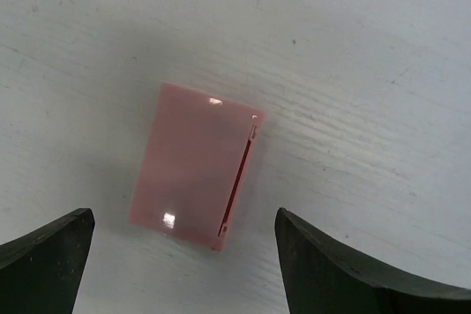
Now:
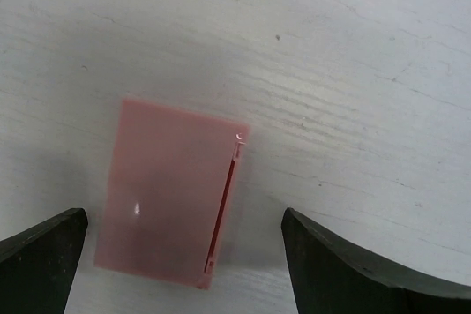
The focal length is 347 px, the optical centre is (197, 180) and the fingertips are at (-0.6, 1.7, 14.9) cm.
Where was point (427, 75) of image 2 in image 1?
[422, 79]
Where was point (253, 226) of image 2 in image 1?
[263, 200]
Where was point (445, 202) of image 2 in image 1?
[437, 193]
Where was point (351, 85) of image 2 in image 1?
[355, 85]
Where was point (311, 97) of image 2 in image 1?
[320, 93]
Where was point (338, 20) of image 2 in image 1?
[345, 30]
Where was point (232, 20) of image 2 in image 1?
[256, 26]
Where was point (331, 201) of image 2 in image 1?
[333, 184]
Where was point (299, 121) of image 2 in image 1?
[308, 112]
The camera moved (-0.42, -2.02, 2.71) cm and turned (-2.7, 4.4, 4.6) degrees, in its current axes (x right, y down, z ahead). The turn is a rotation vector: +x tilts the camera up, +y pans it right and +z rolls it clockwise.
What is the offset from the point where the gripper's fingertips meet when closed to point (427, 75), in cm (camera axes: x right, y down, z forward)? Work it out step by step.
In image 1: (422, 79)
Lens distortion: small
With the camera's turn undone = (422, 79) rotated by (2.7, -4.4, -4.6) degrees = (380, 50)
Disparity in x = 380 - 427 = -47 px
Pixels from centre = 380 - 197 = 183 px
Depth = (focal length * move right - pixels from centre * move ahead) / disparity = (347 * (-0.42) - 183 * 2.71) / (-47) = (-145.74 - 495.93) / (-47) = -641.67 / (-47) = 13.7 cm
Right of the camera = (x - centre x) * depth / focal length = (427 - 197) * 13.7 / 347 = 9.1 cm
Down from the camera = (y - centre y) * depth / focal length = (75 - 180) * 13.7 / 347 = -4.1 cm
From the fingertips = (right, down, depth) - fingertips = (9.1, -4.1, 13.7) - (-0.6, 1.7, 14.9) = (9.7, -5.8, -1.2) cm
Between the fingers? no
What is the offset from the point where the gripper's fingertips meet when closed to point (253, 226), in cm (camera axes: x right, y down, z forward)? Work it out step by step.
In image 1: (263, 200)
Lens distortion: small
With the camera's turn undone = (263, 200) rotated by (2.7, -4.4, -4.6) degrees = (236, 179)
Disparity in y = 179 - 226 = -47 px
Pixels from centre = 179 - 180 = -1 px
Depth = (focal length * move down - pixels from centre * move ahead) / disparity = (347 * (-2.02) - (-1) * 2.71) / (-47) = (-700.94 - (-2.71)) / (-47) = -698.23 / (-47) = 14.9 cm
Right of the camera = (x - centre x) * depth / focal length = (253 - 197) * 14.9 / 347 = 2.4 cm
Down from the camera = (y - centre y) * depth / focal length = (226 - 180) * 14.9 / 347 = 2.0 cm
From the fingertips = (right, down, depth) - fingertips = (2.4, 2.0, 14.9) - (-0.6, 1.7, 14.9) = (3.0, 0.3, 0.0) cm
Between the fingers? maybe
